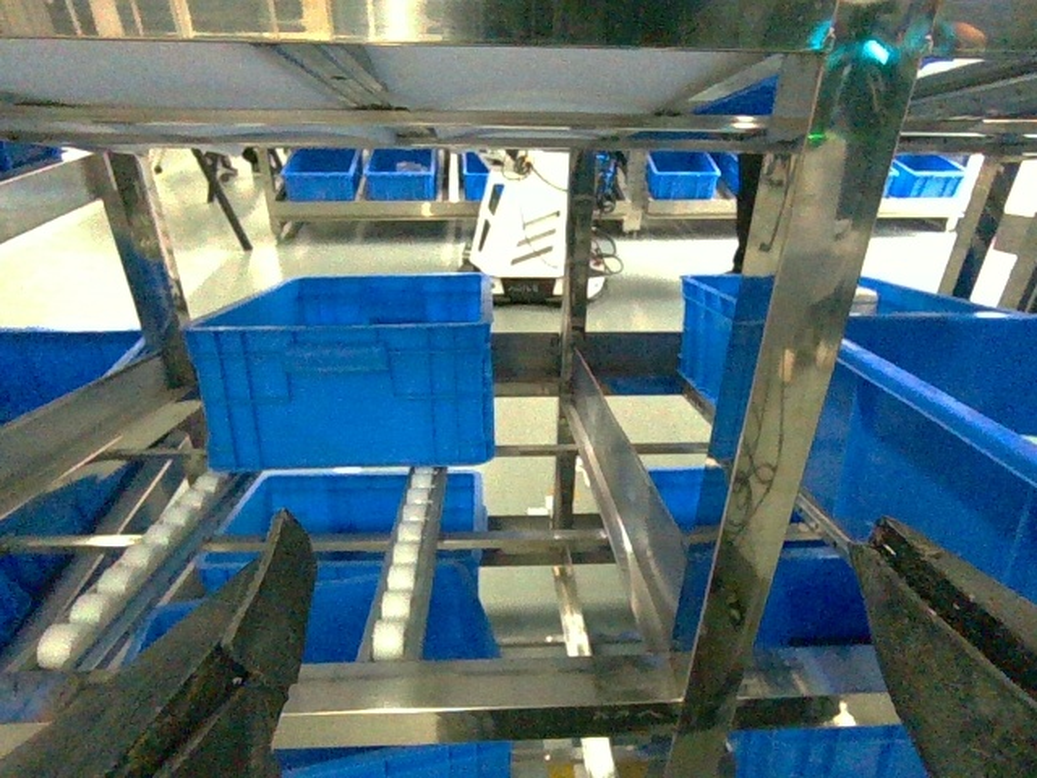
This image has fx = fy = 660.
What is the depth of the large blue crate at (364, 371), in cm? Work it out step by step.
Actual size: about 30.1 cm
Edges: (199, 376), (489, 368)
Size in pixels = sqrt((489 - 199)^2 + (376 - 368)^2) = 290 px
Depth = focal length * actual size / size in pixels = 660 * 30.1 / 290 = 68.5 cm
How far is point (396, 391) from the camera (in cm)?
69.7
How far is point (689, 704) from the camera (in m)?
0.430
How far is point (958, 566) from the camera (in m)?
0.088
